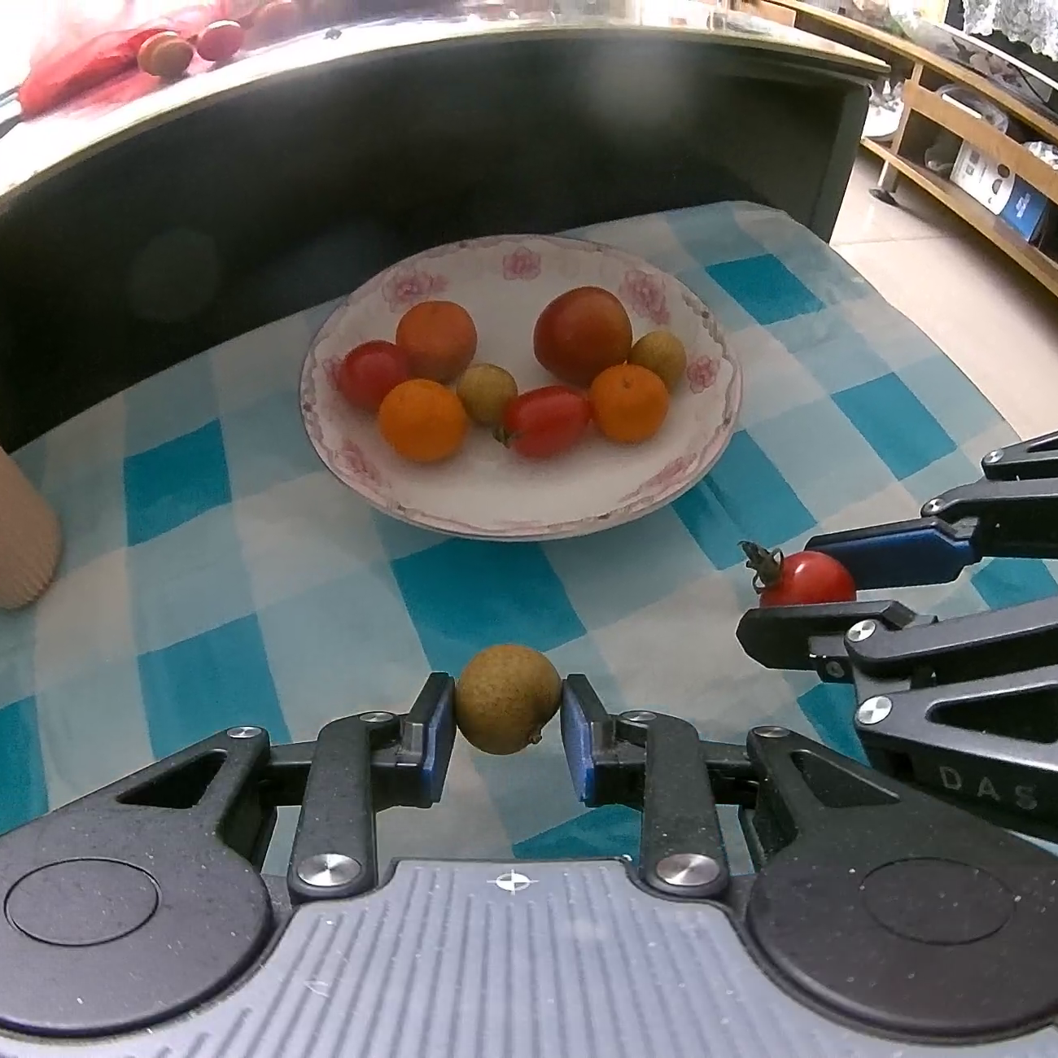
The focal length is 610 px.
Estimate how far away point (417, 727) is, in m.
0.11
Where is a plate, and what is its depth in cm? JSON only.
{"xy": [717, 399], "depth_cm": 22.9}
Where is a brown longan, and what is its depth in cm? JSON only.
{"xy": [507, 710], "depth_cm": 14.0}
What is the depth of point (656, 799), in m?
0.08
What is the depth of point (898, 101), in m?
0.88
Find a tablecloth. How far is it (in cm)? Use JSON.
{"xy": [188, 570], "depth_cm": 22.5}
